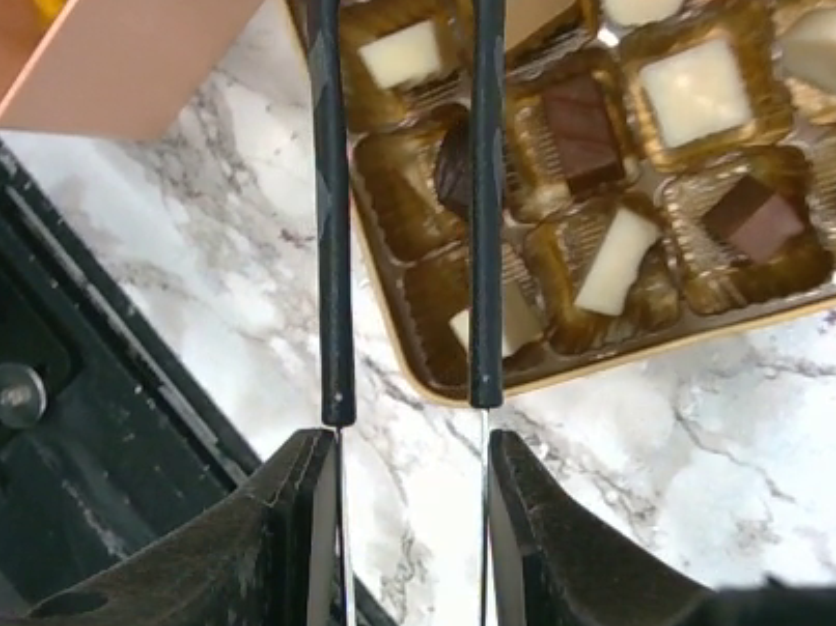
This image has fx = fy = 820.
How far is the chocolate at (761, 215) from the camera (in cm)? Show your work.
Physical size ≈ 2.0 cm
Edges: (732, 245), (781, 196)
Size in the image = √((781 - 732)² + (245 - 196)²) = 69 px
Distance from the camera = focal length · physical size / size in the image = 820 · 2.0 / 69 = 23.8 cm
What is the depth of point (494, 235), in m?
0.143
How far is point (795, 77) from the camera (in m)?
0.237
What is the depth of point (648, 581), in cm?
7.9
